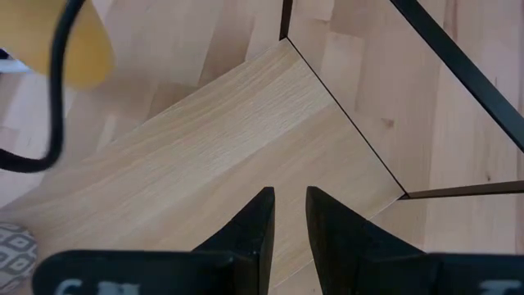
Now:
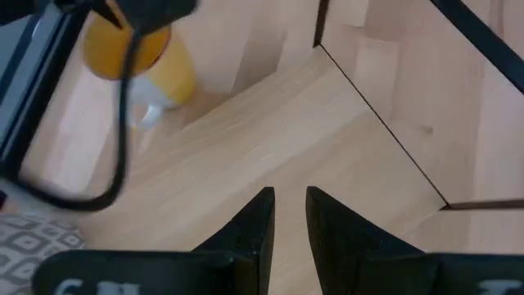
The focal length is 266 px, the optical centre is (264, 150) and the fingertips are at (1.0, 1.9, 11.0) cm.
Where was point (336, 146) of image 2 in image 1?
[302, 138]
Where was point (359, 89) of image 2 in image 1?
[324, 83]
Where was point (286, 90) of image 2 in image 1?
[253, 82]
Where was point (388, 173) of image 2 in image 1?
[351, 164]
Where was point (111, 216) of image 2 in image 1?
[65, 215]
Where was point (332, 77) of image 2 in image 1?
[298, 70]
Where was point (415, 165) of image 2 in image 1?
[377, 157]
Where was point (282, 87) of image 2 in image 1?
[250, 79]
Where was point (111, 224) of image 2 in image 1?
[65, 223]
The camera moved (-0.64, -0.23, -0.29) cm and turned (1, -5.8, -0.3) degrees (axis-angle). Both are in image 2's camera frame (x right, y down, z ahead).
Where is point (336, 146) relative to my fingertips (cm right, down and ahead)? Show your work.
Same point in image 1: (302, 138)
Lens distortion: small
Without the rotation = (302, 138) rotated by (-1, 5.8, 0.3) degrees = (330, 143)
Disparity in x = 330 − 336 = -6 px, too small to triangulate
Depth by eye ≈ 26.1 cm
Right of the camera = (x − centre x) × depth ÷ focal length = (336 − 264) × 26.1 ÷ 266 = 7.1 cm
Down from the camera = (y − centre y) × depth ÷ focal length = (146 − 150) × 26.1 ÷ 266 = -0.4 cm
Offset = (right, down, depth) − fingertips = (7.1, -0.4, 26.1) − (1.0, 1.9, 11.0) = (6.1, -2.3, 15.1) cm
Would closing now pinch that exact spot? no
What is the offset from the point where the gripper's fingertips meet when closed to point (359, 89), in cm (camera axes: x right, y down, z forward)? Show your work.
Same point in image 1: (324, 83)
Lens distortion: small
Without the rotation = (324, 83) rotated by (-1, 5.8, 0.3) degrees = (353, 86)
Disparity in x = 353 − 359 = -6 px, too small to triangulate
Depth by eye ≈ 32.4 cm
Right of the camera = (x − centre x) × depth ÷ focal length = (359 − 264) × 32.4 ÷ 266 = 11.6 cm
Down from the camera = (y − centre y) × depth ÷ focal length = (89 − 150) × 32.4 ÷ 266 = -7.4 cm
Offset = (right, down, depth) − fingertips = (11.6, -7.4, 32.4) − (1.0, 1.9, 11.0) = (10.6, -9.3, 21.4) cm
Would closing now pinch that exact spot? no
